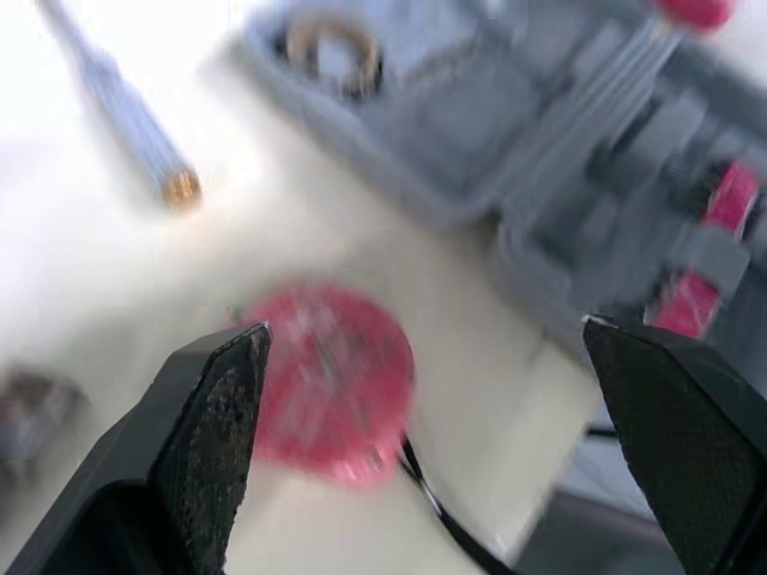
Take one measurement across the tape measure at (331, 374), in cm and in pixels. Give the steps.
Real span ≈ 6.1 cm
Edge pixels: (331, 283), (331, 480)
Span in the image = 480 − 283 = 197 px
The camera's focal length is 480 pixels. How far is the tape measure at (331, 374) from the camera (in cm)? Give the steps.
Distance = focal length × real span / span in the image = 480 × 6.1 / 197 = 14.9 cm
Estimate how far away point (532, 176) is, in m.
0.18
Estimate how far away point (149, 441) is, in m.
0.06
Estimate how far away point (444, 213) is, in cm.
17.6
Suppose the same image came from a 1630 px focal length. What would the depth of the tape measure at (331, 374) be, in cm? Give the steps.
Distance = focal length × real span / span in the image = 1630 × 6.1 / 197 = 50.5 cm
